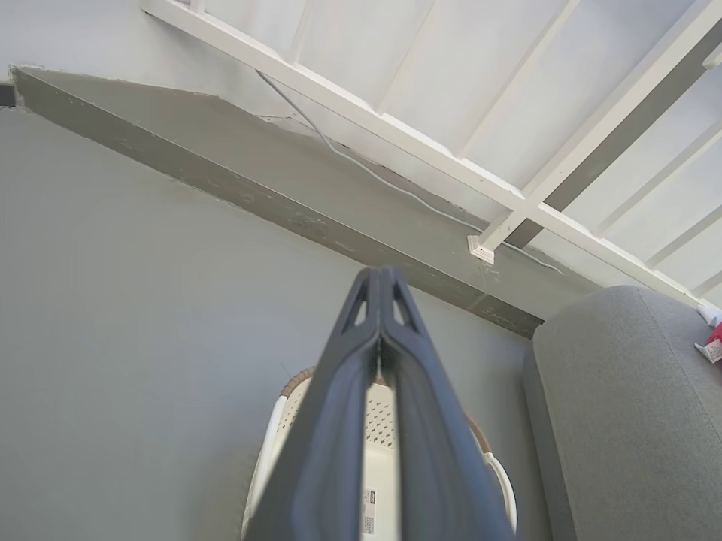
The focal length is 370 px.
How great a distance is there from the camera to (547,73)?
33.30 inches

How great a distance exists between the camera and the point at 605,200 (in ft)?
3.410

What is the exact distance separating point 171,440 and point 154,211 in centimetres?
39.7

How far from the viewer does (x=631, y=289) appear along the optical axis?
615 mm

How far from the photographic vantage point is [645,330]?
1.785 feet

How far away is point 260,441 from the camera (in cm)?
49.1

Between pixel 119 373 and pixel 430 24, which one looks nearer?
pixel 119 373

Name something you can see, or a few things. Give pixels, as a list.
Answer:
- basket [275, 435]

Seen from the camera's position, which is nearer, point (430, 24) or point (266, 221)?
point (430, 24)

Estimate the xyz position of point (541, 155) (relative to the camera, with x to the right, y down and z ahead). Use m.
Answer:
(0.499, -0.319, 0.985)

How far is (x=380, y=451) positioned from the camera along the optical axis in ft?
1.768

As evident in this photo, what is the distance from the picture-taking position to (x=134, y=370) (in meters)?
0.475

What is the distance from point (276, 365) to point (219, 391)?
0.298ft

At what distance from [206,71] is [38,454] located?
760mm

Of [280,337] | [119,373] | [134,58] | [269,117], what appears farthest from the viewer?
[269,117]

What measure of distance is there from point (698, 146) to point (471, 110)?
0.487 metres

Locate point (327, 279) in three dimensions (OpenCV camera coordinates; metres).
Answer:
(-0.066, 0.018, 0.733)

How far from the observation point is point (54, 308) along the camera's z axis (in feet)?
1.559
